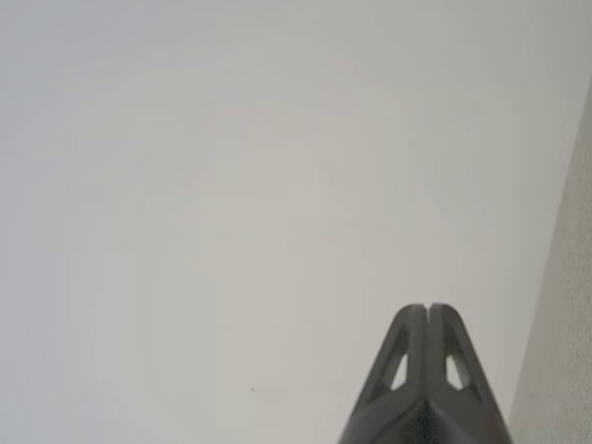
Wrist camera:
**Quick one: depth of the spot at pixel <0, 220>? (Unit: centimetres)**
The spot at pixel <0, 220> sits 62.8 cm from the camera.

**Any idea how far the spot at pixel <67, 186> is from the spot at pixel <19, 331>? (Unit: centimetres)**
The segment joining the spot at pixel <67, 186> and the spot at pixel <19, 331> has a length of 19.1 cm.

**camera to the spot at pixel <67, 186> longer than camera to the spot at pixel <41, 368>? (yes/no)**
no

